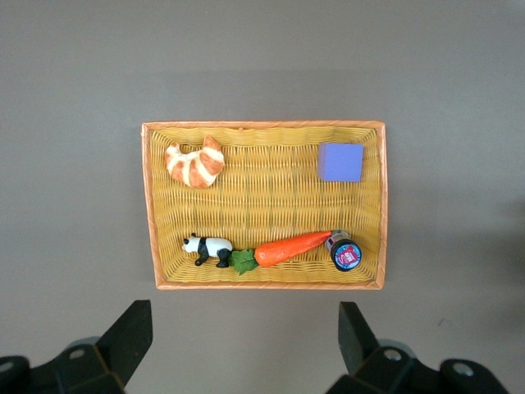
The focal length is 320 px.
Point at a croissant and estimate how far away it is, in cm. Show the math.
Position in the image: (195, 162)
Endpoints: (168, 170), (224, 158)
Apparent span = sqrt((224 - 168)^2 + (170 - 158)^2) = 57 px
Real span: about 9.8 cm
Distance from the camera = focal length * real span / apparent span = 320 * 9.8 / 57 = 55.0 cm
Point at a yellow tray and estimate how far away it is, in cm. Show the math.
Position in the image: (262, 125)
Endpoints: (146, 205), (388, 204)
Apparent span = sqrt((388 - 146)^2 + (205 - 204)^2) = 242 px
Real span: about 39.9 cm
Distance from the camera = focal length * real span / apparent span = 320 * 39.9 / 242 = 52.8 cm
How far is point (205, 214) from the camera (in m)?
0.590
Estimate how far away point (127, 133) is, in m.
0.574
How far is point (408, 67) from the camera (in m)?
0.555
